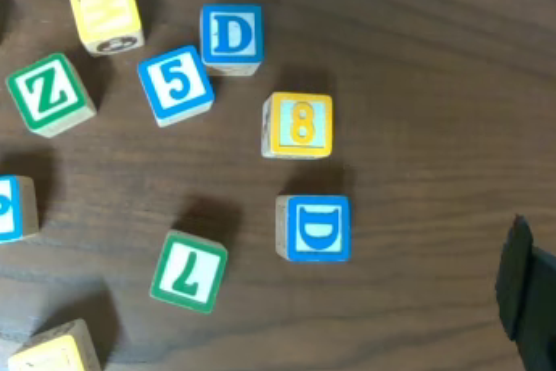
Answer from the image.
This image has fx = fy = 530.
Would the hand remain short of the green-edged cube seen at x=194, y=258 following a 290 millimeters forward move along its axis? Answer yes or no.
no
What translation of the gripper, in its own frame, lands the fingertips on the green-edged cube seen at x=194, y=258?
It's 0.015 meters to the left, 0.092 meters down and 0.123 meters forward.
